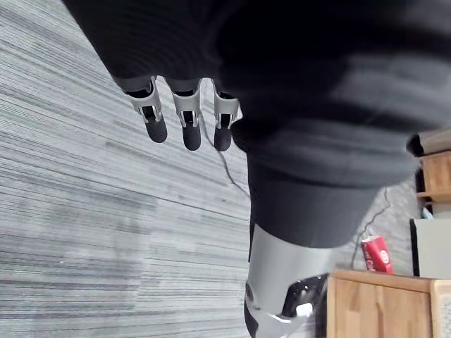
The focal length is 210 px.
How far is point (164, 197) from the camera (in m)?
0.644
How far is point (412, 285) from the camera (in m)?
0.764
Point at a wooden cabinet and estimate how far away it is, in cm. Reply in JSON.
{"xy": [381, 307], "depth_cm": 82.0}
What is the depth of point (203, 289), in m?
0.679
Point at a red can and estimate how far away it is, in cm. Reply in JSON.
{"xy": [377, 255], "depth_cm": 134.0}
